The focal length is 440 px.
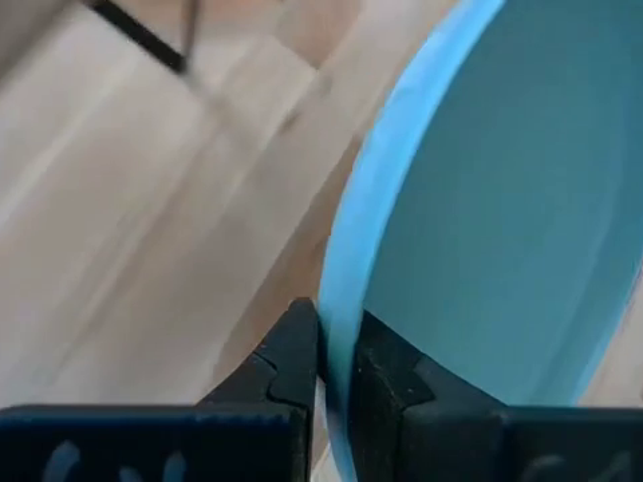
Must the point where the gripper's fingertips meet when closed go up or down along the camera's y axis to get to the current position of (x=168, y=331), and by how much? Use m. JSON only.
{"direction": "down", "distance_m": 0.031}

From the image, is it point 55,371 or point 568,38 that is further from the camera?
point 55,371

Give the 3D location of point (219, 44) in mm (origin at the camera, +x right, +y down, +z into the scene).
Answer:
(-64, -122, 266)

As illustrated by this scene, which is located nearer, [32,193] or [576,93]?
[576,93]

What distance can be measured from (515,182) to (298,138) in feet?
0.521

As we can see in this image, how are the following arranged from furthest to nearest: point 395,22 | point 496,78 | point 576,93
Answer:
point 395,22, point 576,93, point 496,78

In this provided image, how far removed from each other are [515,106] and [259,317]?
6.98 inches

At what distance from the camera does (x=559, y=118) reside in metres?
0.151

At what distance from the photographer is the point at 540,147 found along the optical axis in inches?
5.94

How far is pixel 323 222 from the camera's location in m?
0.278

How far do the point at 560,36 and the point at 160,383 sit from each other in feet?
0.770

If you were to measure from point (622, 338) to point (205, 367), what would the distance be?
32.7 cm

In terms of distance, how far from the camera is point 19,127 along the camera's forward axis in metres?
0.221

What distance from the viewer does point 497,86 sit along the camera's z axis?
0.412 feet

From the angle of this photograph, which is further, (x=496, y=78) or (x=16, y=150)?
(x=16, y=150)

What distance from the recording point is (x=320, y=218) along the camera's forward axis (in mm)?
278

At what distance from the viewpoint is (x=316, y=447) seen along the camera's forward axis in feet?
0.852

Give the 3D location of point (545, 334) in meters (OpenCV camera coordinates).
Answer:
(0.092, 0.039, 0.185)

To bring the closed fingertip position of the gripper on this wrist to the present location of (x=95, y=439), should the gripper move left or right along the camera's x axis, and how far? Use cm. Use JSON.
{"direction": "left", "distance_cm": 2.0}

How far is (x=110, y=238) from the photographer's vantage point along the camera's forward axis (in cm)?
23.1

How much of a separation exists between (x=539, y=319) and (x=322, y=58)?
20.8 centimetres

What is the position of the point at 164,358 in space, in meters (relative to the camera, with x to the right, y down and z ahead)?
(-0.088, 0.065, 0.235)

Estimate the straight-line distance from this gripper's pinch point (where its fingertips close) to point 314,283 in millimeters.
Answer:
162

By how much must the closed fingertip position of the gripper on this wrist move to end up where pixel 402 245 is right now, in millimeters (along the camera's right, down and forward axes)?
(20, -19, 13)

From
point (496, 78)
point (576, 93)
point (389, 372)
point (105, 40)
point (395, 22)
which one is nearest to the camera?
point (389, 372)

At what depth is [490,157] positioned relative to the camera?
13.6 cm
